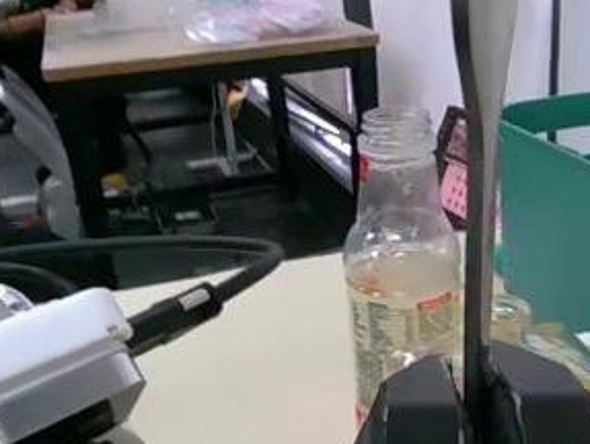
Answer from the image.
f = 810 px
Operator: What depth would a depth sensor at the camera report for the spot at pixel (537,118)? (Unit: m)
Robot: 0.606
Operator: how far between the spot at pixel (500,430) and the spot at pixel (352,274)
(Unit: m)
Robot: 0.361
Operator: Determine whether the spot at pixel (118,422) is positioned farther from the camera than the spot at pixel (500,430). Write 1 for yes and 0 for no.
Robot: 1
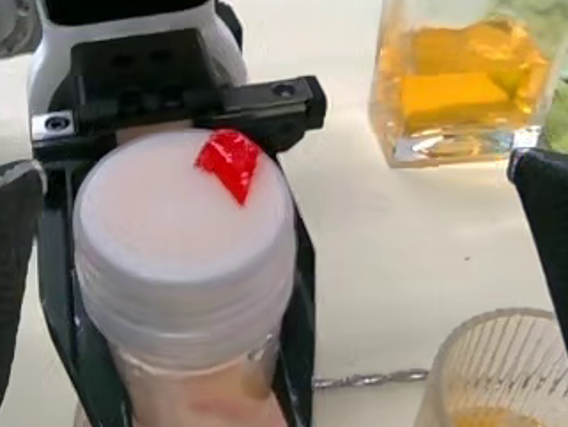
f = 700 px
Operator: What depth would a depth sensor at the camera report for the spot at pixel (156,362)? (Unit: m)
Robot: 0.119
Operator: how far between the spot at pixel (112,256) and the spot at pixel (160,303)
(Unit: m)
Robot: 0.011
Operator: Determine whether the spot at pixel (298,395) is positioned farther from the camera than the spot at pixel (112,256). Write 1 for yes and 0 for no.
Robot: 1
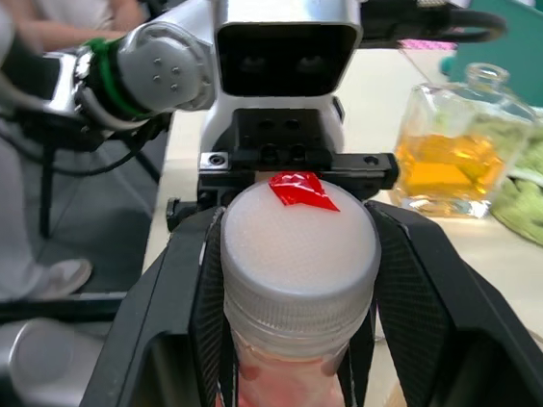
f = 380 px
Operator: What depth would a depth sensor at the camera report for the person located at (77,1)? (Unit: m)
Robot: 0.937
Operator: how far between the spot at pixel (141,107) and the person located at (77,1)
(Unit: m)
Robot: 0.922
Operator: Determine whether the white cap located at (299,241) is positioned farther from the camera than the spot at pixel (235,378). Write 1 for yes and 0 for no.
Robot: 0
